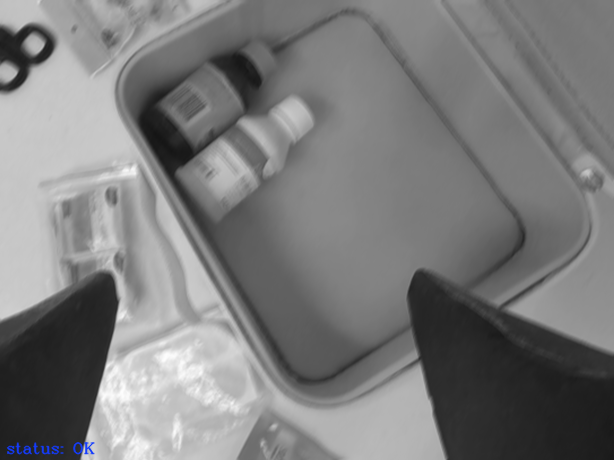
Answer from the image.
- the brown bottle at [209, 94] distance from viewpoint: 32.5 cm.
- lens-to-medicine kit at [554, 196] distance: 32.1 cm.
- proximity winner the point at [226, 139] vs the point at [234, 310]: The point at [234, 310].
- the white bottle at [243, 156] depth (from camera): 31.8 cm.
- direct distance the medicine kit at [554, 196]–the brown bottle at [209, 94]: 23.4 cm.
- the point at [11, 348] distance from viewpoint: 8.3 cm.
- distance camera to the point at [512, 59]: 30.7 cm.
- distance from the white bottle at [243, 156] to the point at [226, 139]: 1.8 cm.
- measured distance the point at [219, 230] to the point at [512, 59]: 22.2 cm.
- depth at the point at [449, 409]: 12.1 cm.
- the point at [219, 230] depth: 35.3 cm.
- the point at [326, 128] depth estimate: 37.3 cm.
